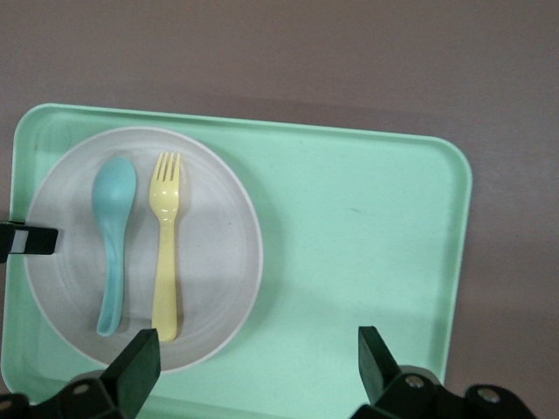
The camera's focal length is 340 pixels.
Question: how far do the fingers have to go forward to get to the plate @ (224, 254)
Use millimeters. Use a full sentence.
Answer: The remaining forward travel before the fingers are even with the plate @ (224, 254) is 118 mm.

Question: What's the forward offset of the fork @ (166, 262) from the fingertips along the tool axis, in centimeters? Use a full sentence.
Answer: Counting only the direction the gripper points, the fork @ (166, 262) is ahead of the jaw tips by 11.8 cm.

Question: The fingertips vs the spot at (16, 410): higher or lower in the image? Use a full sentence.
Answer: In the image, the fingertips appear higher than the spot at (16, 410).

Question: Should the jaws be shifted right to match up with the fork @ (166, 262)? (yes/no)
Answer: no

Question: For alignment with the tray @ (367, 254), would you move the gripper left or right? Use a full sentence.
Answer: The tray @ (367, 254) is positioned to the gripper's right.

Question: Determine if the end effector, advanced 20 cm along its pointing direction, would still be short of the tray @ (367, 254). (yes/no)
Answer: no

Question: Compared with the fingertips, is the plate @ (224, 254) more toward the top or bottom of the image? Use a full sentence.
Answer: The plate @ (224, 254) is nearer the top of the image than the fingertips.

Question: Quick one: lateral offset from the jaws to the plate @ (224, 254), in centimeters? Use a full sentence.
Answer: The lateral shift required before the jaws line up with the plate @ (224, 254) is 3.6 cm to the left.

